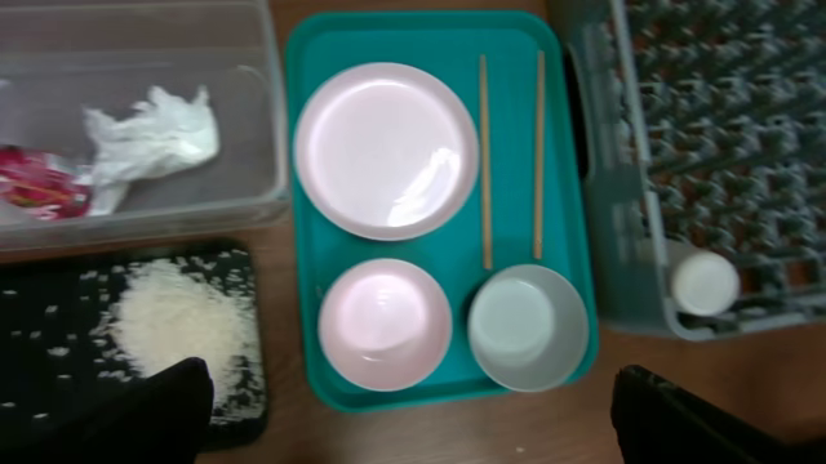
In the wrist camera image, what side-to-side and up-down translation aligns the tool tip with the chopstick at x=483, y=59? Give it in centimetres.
I'd say 7.7 centimeters right and 4.1 centimeters up.
